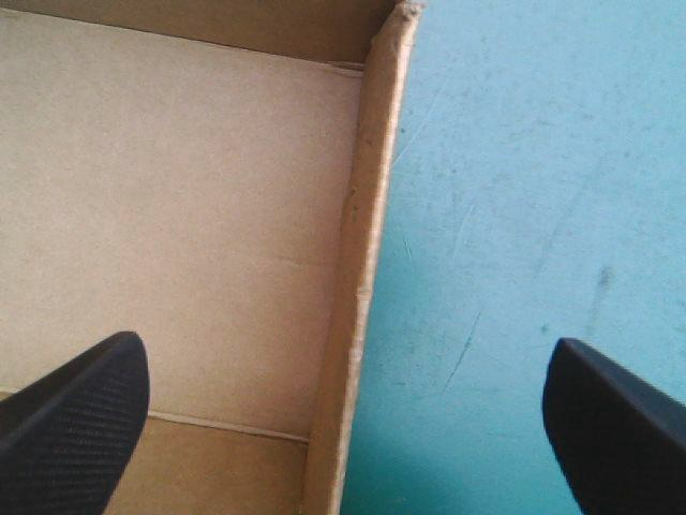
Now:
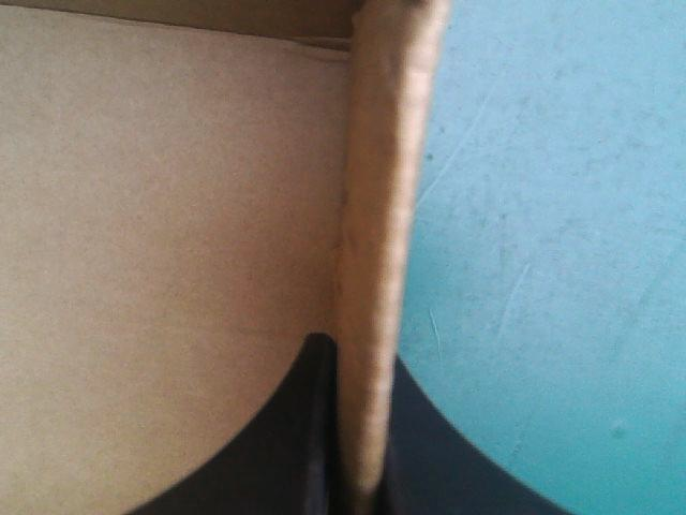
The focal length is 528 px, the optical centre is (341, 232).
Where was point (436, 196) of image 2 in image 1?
[408, 158]
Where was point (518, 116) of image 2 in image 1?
[461, 104]
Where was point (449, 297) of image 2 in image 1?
[418, 228]
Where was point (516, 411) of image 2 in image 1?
[467, 311]
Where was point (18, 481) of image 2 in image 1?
hidden
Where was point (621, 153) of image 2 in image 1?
[533, 129]
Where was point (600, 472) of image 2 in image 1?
[532, 360]
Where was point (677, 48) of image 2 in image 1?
[569, 58]
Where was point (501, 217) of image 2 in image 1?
[452, 172]
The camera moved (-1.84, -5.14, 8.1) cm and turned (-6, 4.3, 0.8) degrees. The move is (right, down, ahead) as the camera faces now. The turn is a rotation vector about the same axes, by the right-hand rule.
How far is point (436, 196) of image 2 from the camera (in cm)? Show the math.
In image 1: (408, 158)
Lens distortion: small
Without the rotation = (408, 158) rotated by (6, -4.3, -0.8) degrees = (368, 101)
Parallax in y = 101 − 196 = -95 px
Pixels from centre = 101 − 232 = -131 px
Depth = (focal length × move down − pixels from centre × move ahead) ÷ parallax = (528 × (-5.14) − (-131) × 8.1) ÷ (-95) = (-2713.92 − (-1061.1)) ÷ (-95) = -1652.82 ÷ (-95) = 17.4 cm
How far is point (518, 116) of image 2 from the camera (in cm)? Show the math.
In image 1: (461, 104)
Lens distortion: small
Without the rotation = (461, 104) rotated by (6, -4.3, -0.8) degrees = (421, 45)
Parallax in x = 421 − 518 = -97 px
Pixels from centre = 421 − 341 = 80 px
Depth = (focal length × move right − pixels from centre × move ahead) ÷ parallax = (528 × (-1.84) − 80 × 8.1) ÷ (-97) = (-971.52 − 648) ÷ (-97) = -1619.52 ÷ (-97) = 16.7 cm
